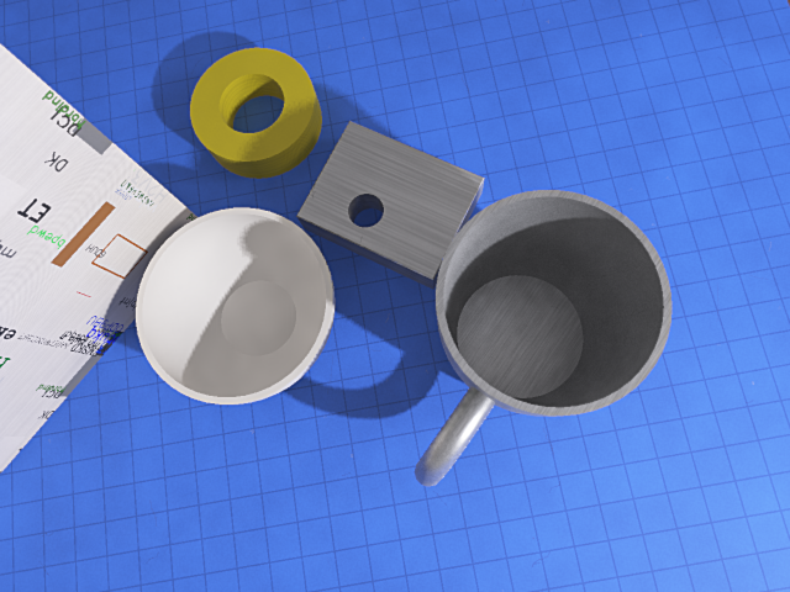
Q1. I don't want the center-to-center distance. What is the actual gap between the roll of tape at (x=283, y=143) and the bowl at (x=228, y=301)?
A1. ~0.03 meters.

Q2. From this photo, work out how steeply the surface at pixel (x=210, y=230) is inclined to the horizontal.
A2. ~81°.

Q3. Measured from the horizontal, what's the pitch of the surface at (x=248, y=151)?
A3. ~0°.

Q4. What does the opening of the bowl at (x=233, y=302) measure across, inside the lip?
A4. ~0.08 meters.

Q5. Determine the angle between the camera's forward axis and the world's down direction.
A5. ~14°.

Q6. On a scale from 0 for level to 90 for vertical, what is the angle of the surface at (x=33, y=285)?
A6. ~90°.

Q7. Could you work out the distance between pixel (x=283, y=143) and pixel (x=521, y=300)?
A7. ~0.13 meters.

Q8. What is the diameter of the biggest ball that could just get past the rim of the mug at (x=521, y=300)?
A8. ~0.07 meters.

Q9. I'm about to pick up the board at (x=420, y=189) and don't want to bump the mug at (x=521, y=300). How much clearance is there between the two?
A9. ~0.01 meters.

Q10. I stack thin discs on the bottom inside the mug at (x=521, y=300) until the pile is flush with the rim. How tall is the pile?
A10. ~0.08 meters.

